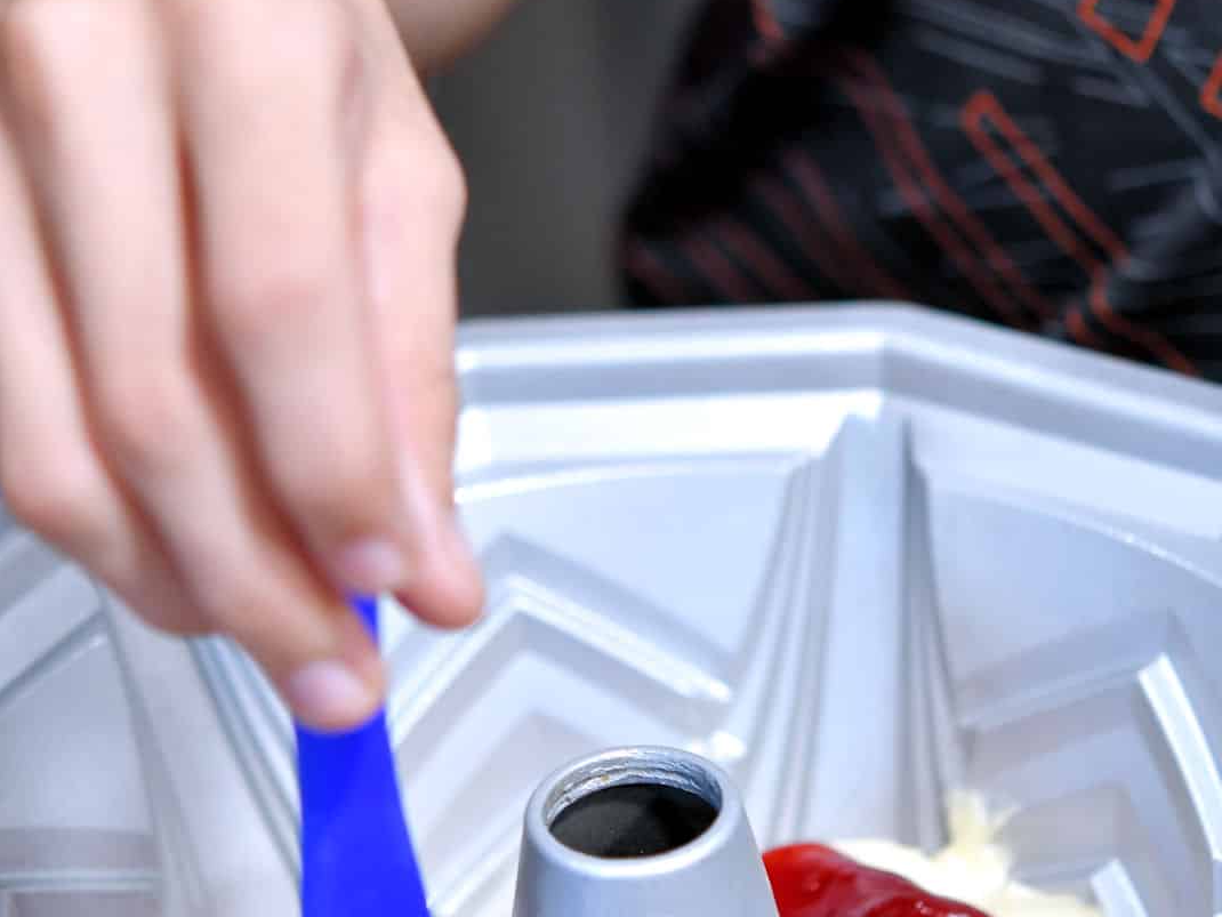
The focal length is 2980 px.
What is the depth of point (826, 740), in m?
0.644
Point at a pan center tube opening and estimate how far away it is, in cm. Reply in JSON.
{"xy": [633, 807], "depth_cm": 54.7}
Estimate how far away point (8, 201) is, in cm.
42.4
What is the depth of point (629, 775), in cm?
55.4
